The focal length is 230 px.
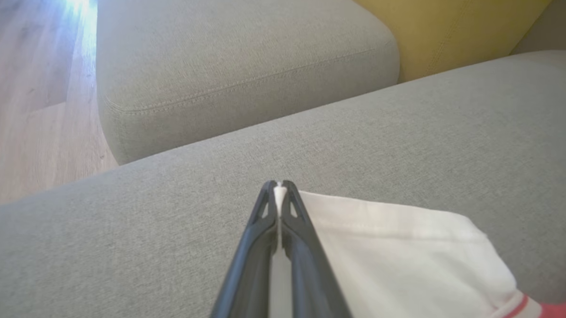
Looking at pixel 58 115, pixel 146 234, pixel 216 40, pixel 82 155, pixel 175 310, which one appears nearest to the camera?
pixel 175 310

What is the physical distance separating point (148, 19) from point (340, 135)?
0.41 meters

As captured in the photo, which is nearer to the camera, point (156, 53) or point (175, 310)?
point (175, 310)

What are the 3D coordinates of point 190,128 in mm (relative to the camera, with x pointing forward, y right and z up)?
(338, -136, 44)

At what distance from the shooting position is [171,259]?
0.15 meters

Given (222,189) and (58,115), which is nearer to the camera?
(222,189)

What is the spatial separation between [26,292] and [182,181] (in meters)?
0.13

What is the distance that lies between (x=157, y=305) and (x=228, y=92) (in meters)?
0.28

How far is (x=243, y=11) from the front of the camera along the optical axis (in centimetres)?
42.0

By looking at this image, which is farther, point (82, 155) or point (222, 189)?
point (82, 155)

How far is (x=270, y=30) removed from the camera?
1.283ft

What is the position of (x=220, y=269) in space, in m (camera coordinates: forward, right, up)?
(0.149, -0.041, -0.074)

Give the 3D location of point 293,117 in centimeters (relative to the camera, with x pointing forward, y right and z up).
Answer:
(26.9, 1.2, 4.8)

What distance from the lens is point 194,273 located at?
14.8cm

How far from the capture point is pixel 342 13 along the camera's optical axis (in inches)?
17.89

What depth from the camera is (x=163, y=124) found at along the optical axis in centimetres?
32.4

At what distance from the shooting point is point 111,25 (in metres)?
0.42

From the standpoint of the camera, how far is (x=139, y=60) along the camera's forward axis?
345mm

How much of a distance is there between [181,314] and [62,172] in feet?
2.53

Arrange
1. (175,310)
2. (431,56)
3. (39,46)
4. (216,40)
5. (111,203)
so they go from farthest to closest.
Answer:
(39,46)
(431,56)
(216,40)
(111,203)
(175,310)

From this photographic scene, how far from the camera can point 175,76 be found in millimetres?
331

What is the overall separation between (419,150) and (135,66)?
39.0 centimetres

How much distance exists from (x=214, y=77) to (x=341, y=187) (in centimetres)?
25.5
